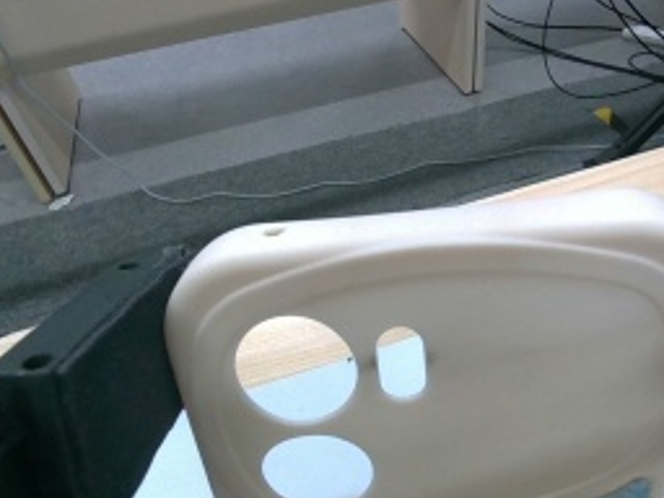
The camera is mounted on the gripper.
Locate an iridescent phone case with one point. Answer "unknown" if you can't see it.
unknown
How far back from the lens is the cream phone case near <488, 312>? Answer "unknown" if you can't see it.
0.078 m
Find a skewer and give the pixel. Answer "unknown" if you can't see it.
unknown
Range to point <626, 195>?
0.077 m
